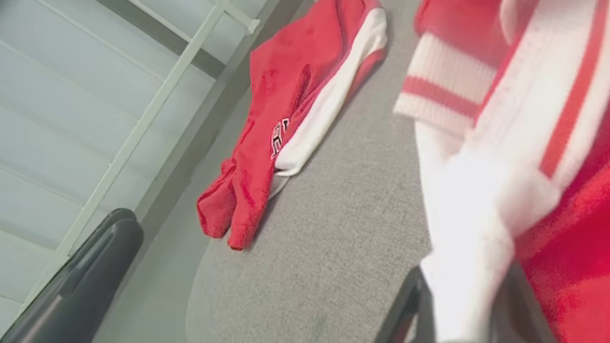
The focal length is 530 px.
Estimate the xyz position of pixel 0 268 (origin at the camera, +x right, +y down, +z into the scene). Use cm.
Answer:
(-114.3, 38.8, 238.2)

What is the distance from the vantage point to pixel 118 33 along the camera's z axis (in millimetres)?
2436

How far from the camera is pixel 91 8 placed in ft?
7.82

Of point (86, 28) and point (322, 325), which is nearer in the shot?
point (322, 325)

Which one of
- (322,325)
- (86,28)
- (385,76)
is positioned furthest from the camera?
(86,28)

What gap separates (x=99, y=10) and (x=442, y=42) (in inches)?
98.06

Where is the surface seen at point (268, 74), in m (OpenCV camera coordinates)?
(-0.030, -0.086, 0.515)

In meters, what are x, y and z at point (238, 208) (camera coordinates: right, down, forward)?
(-0.051, 0.031, 0.453)

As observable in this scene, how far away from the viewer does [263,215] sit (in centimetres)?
44.9

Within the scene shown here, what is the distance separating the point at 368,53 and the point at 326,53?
4.4 centimetres

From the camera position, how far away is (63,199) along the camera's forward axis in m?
2.45

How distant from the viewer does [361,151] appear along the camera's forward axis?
34.9 cm

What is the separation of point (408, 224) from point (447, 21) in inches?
6.68

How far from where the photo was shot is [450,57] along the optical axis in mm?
102

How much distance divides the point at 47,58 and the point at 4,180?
0.49 m

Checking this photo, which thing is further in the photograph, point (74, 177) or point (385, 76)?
point (74, 177)

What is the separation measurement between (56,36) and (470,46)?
246.2 cm

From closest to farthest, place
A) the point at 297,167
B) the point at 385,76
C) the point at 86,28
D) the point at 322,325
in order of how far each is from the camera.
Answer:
the point at 322,325, the point at 385,76, the point at 297,167, the point at 86,28

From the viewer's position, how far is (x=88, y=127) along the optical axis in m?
2.44

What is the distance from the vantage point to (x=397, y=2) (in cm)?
44.8

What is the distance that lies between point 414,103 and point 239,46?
241.7 cm

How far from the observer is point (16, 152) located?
2367 mm
